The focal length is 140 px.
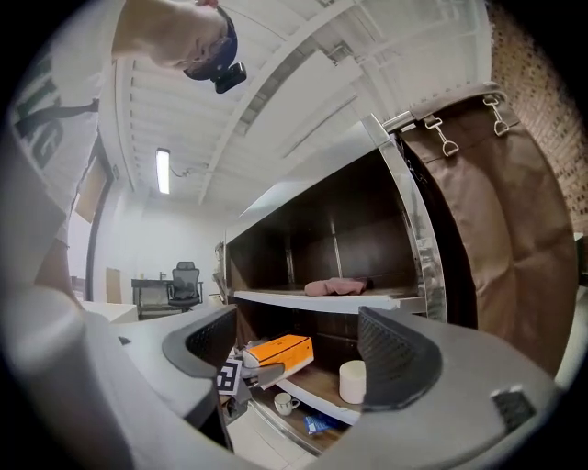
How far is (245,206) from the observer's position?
4.069 meters

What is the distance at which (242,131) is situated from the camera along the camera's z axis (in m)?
1.765

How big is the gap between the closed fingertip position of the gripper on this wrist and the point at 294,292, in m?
0.333

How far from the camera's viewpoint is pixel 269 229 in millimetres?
537

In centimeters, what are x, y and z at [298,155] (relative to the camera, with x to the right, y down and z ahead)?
(4.2, -155.9, 245.1)

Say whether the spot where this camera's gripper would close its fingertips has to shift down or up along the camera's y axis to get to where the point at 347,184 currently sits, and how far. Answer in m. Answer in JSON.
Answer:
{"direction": "up", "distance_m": 0.167}

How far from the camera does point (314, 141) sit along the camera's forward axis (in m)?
2.163

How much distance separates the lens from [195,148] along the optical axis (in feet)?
5.976

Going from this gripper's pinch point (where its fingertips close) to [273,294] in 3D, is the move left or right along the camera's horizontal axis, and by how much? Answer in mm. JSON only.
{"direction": "left", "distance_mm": 64}

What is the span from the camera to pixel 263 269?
2.621 feet

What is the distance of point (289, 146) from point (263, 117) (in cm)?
59.9

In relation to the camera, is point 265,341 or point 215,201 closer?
point 265,341

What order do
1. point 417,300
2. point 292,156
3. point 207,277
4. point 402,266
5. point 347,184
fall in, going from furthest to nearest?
point 207,277 → point 292,156 → point 402,266 → point 347,184 → point 417,300

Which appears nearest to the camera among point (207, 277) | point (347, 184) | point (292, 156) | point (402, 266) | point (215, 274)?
point (347, 184)

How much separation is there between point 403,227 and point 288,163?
8.735 ft

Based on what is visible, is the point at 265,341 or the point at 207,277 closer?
the point at 265,341

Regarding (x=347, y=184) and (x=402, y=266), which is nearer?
(x=347, y=184)

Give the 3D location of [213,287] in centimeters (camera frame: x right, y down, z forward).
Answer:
(-201.7, 126.0, 300.2)

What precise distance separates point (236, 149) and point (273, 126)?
36.54 inches

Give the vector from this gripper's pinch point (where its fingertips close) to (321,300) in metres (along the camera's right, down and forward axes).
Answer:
(0.058, 0.077, 0.157)

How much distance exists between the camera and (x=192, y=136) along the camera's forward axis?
1.599m

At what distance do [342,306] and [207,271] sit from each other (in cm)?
365.7

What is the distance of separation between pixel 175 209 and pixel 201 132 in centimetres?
218.3

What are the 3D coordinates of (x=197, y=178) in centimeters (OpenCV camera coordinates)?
(-213.8, -125.5, 250.6)

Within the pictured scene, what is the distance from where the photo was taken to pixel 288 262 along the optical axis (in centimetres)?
93.2

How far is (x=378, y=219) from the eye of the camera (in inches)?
21.41

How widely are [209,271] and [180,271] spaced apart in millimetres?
911
